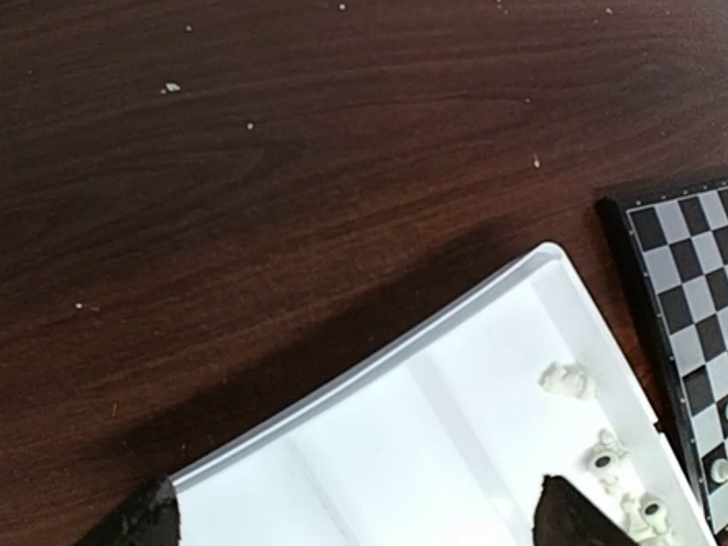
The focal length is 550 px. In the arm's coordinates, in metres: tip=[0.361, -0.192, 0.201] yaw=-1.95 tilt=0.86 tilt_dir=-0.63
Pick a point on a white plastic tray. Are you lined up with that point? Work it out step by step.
White plastic tray: pixel (391, 485)
Where the gripper would land if lowered vertically: (258, 464)
Error right in the image ≈ 0.071 m
Error up in the image ≈ -0.011 m
Image right, in the arm's axes = (cos(yaw), sin(yaw)) = (cos(-1.95), sin(-1.95)) = (-0.370, -0.929)
Image up, in the arm's axes = (-sin(yaw), cos(yaw)) = (0.929, -0.370)
Move = error right × image right + error up × image up = 0.071 × (-0.370, -0.929) + (-0.011) × (0.929, -0.370) = (-0.036, -0.062) m
Goal = tip + move = (0.361, -0.192) + (-0.036, -0.062) = (0.325, -0.254) m
Distance to move = √((-0.036)² + (-0.062)²) = 0.072 m
Lined up (within 0.02 m)? 0.072 ≥ 0.02, so no
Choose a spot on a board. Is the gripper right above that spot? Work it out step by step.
Board: pixel (709, 275)
Where the gripper would land if lowered vertically: (258, 464)
Error right in the image ≈ 0.336 m
Error up in the image ≈ 0.120 m
Image right, in the arm's axes = (cos(yaw), sin(yaw)) = (cos(-1.95), sin(-1.95)) = (-0.370, -0.929)
Image up, in the arm's axes = (-sin(yaw), cos(yaw)) = (0.929, -0.370)
Move = error right × image right + error up × image up = 0.336 × (-0.370, -0.929) + 0.120 × (0.929, -0.370) = (-0.013, -0.357) m
Goal = tip + move = (0.361, -0.192) + (-0.013, -0.357) = (0.348, -0.549) m
Distance to move = √((-0.013)² + (-0.357)²) = 0.357 m
Lined up (within 0.02 m)? 0.357 ≥ 0.02, so no
